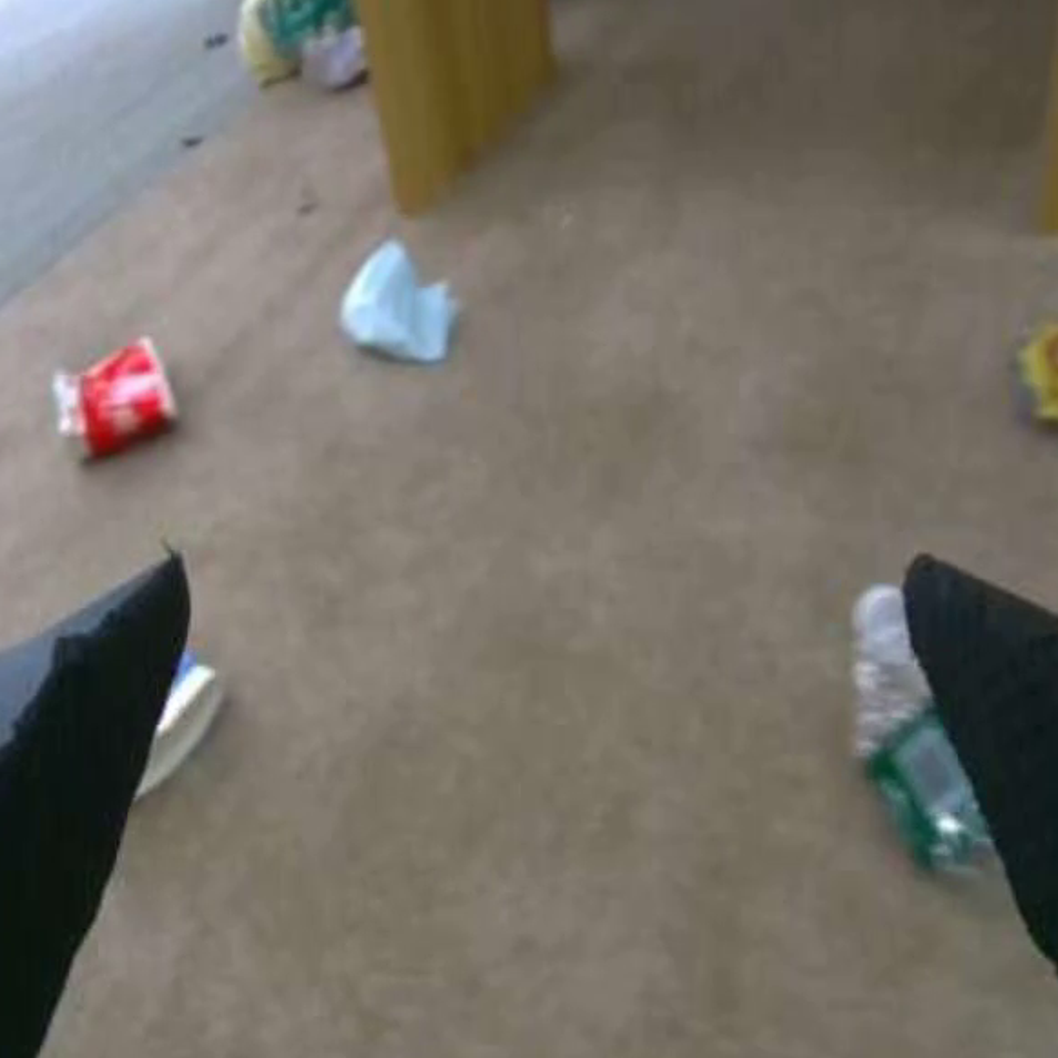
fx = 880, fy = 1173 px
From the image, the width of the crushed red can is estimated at 10.9 cm.
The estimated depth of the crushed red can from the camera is 86.7 cm.
